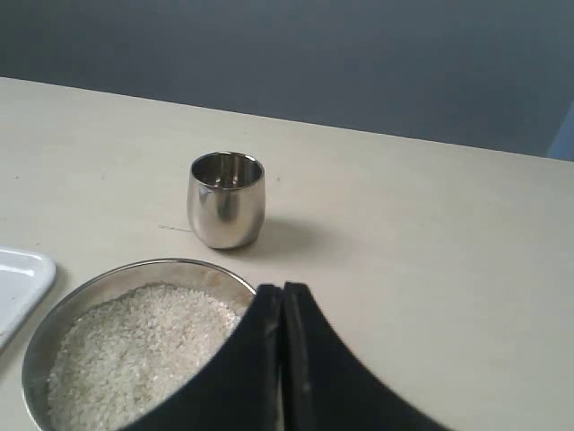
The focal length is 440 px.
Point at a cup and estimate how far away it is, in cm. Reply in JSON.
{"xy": [226, 200], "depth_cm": 37.8}
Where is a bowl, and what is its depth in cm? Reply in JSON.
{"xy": [108, 281], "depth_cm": 29.6}
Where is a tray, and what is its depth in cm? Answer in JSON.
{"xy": [18, 274], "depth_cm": 37.1}
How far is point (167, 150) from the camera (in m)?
0.57
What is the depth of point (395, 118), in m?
0.85
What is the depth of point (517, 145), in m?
0.85
